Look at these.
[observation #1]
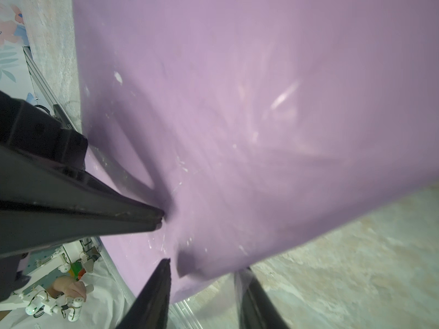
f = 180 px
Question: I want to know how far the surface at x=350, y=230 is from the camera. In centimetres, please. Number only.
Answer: 11.8

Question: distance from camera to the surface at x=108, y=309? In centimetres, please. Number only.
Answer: 83.5

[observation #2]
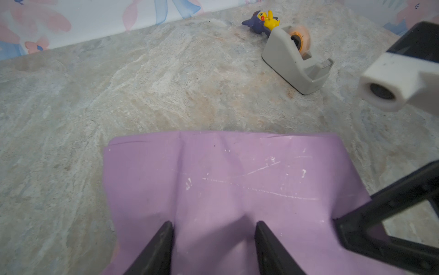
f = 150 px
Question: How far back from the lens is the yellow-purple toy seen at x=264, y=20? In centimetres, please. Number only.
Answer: 32.2

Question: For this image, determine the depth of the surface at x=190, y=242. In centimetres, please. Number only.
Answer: 8.6

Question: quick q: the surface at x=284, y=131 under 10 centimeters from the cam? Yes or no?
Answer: no

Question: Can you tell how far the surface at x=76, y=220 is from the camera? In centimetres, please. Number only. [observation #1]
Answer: 7.4

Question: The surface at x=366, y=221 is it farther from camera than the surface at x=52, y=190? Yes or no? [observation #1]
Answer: yes

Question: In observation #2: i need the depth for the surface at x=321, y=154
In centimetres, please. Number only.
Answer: 11.8

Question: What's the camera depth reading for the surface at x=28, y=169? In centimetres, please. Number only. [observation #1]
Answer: 6.7

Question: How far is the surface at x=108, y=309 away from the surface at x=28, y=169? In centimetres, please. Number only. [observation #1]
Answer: 110.4

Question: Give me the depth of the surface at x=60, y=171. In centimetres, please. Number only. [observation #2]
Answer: 18.4

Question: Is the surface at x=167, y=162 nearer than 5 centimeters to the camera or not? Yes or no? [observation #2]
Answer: no

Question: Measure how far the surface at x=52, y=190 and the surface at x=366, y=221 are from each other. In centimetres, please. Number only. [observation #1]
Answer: 15.7

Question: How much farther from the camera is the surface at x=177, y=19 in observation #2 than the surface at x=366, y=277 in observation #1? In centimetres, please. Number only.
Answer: 26.4

